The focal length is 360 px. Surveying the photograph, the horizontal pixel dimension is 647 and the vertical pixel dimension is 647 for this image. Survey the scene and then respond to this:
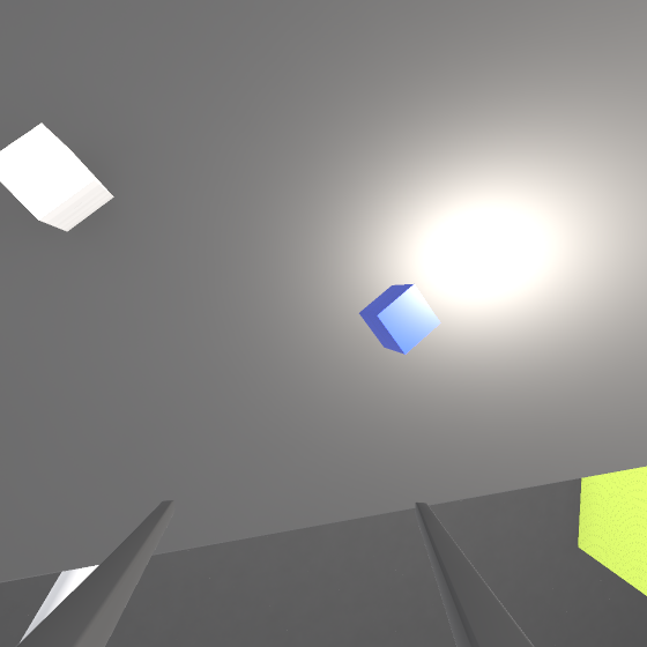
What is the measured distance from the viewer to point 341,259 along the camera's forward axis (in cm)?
20.8

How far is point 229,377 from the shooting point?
0.644 feet

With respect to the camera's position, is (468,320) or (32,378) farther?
(468,320)

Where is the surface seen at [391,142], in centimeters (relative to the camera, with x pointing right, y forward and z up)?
(4.0, 21.0, 10.6)

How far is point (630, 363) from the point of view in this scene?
10.79 inches

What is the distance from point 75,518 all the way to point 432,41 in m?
0.329

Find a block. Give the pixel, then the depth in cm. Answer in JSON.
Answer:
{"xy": [51, 179], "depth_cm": 14.5}

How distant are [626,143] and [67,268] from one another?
366 millimetres

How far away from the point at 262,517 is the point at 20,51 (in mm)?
260

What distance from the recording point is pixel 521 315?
244mm

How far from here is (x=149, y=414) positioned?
18.7 cm

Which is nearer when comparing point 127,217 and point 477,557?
point 127,217

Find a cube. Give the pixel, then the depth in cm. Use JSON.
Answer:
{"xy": [400, 318], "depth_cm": 19.1}

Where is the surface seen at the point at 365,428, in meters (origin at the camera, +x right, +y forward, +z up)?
(0.026, 0.220, -0.064)

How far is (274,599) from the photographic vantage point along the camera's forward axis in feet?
3.890

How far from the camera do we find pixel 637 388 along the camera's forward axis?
0.278 meters

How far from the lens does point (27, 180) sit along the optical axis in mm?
143

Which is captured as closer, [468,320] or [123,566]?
[123,566]

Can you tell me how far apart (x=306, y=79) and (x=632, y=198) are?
24.8cm
